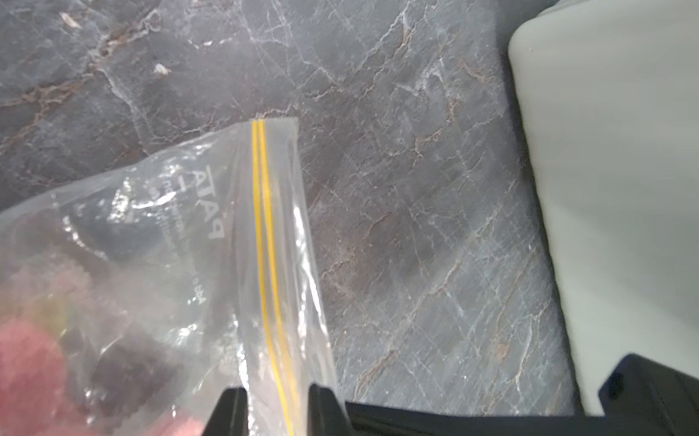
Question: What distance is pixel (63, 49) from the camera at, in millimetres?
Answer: approx. 106 mm

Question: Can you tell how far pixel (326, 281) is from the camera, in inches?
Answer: approx. 7.1 in

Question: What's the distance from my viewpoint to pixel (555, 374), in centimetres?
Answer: approx. 31.9 cm

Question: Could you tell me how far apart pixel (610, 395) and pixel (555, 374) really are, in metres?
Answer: approx. 0.196 m

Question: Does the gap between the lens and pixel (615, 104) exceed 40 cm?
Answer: no

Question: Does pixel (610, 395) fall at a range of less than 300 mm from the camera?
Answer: yes

